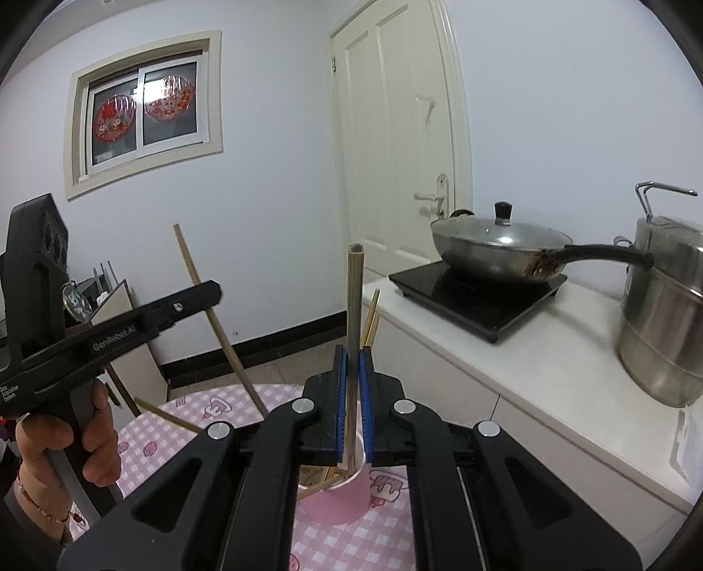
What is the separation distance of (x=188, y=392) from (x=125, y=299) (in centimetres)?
67.7

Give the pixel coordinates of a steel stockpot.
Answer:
(668, 316)

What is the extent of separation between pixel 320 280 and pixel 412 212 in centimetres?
86.0

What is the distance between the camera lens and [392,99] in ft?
3.19

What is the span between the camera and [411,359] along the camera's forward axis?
483mm

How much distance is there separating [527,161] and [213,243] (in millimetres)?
1506

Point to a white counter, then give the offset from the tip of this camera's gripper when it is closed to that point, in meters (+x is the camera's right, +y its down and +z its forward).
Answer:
(549, 343), offset (0.331, 0.058, 0.227)

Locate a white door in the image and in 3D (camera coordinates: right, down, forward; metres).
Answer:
[396, 132], at (0.199, -0.665, 1.029)

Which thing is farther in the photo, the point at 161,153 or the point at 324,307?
the point at 324,307

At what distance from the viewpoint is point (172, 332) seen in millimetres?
1411

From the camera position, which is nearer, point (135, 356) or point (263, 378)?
point (135, 356)

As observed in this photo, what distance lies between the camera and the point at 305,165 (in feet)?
4.90

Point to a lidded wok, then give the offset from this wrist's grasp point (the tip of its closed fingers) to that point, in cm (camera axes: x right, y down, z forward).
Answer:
(497,246), offset (23.6, -10.1, 26.1)

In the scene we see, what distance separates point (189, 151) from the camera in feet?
3.82

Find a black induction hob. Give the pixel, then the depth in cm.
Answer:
[479, 294], 46.1 cm

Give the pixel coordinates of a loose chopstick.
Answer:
(167, 415)

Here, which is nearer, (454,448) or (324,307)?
(454,448)

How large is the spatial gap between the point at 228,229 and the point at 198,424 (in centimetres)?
127.6

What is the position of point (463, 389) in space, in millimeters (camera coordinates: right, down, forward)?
(174, 158, 371)

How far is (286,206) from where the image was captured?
1.52 metres

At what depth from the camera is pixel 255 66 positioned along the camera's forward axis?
44.71 inches

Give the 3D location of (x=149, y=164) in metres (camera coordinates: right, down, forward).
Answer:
(-1.096, -0.666, 1.077)

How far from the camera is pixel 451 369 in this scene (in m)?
0.39
